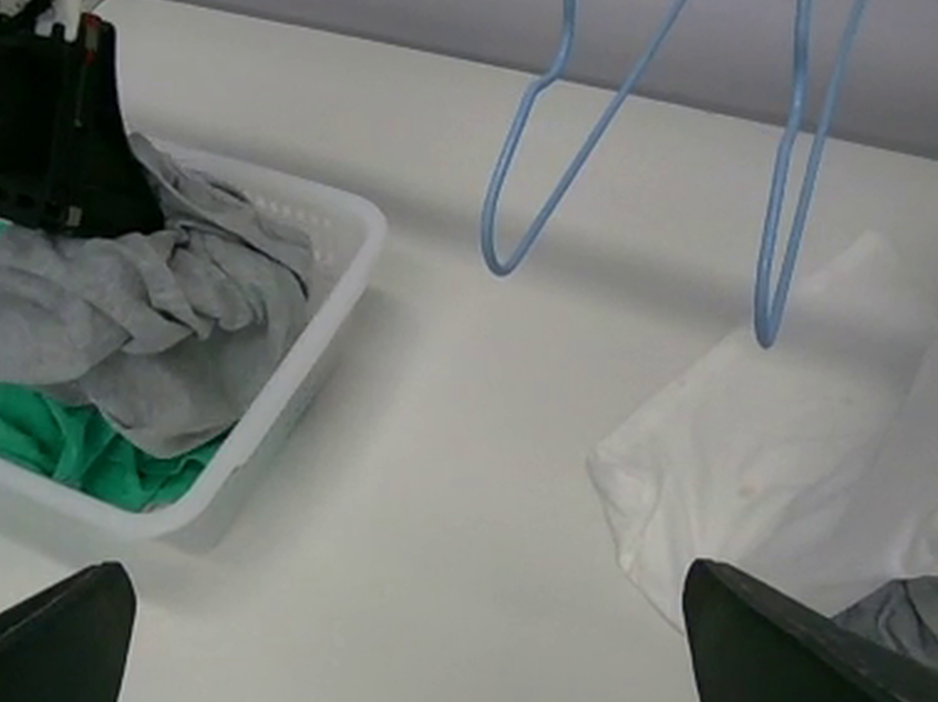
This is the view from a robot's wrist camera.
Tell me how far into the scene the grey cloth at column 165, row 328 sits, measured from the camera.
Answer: It's roughly 502 mm from the lens.
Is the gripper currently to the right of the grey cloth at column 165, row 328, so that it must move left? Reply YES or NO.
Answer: YES
